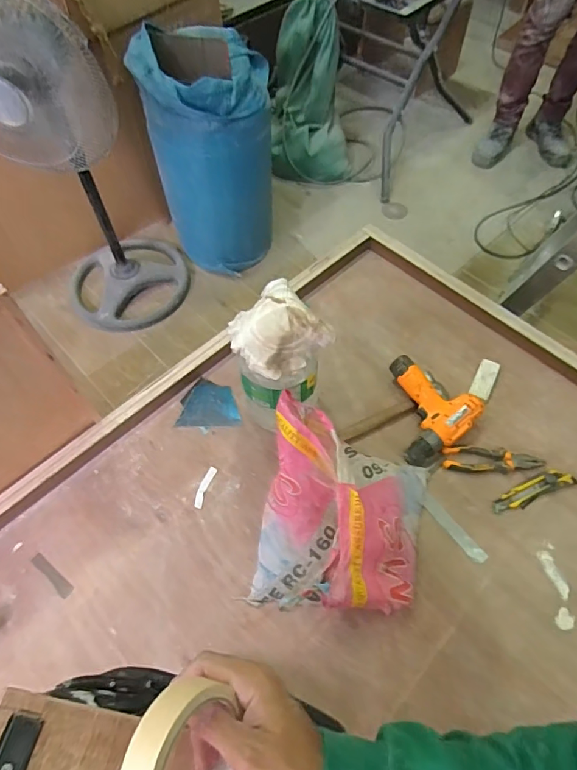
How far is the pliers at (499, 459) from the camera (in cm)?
94.9
